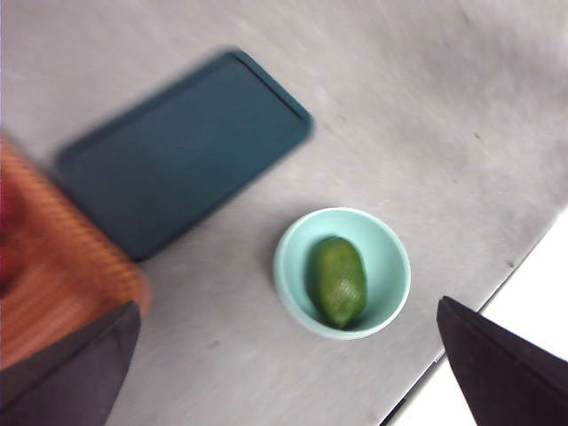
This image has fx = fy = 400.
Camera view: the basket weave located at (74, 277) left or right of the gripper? left
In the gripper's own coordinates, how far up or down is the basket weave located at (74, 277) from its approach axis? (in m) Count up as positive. -0.120
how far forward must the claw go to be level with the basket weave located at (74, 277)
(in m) 0.232
